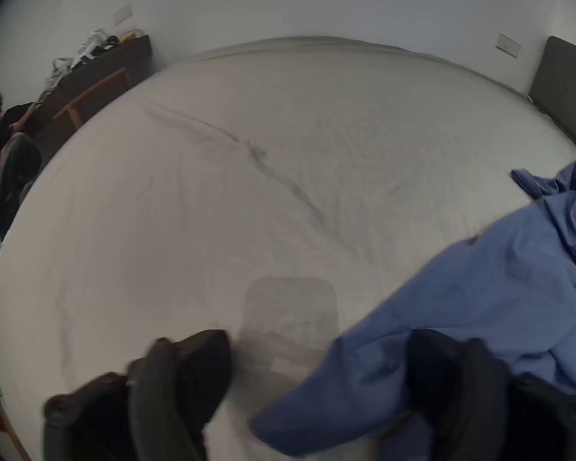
greater camera distance (point <335, 146>, point <475, 254>) = point <335, 146>
point <392, 71> depth from viewpoint = 389 millimetres
point <244, 325> distance to camera = 109 millimetres
estimated depth of point <465, 146> = 194 millimetres
viewer distance to point <211, 249> = 140 millimetres
camera depth of point <248, 253> = 136 millimetres
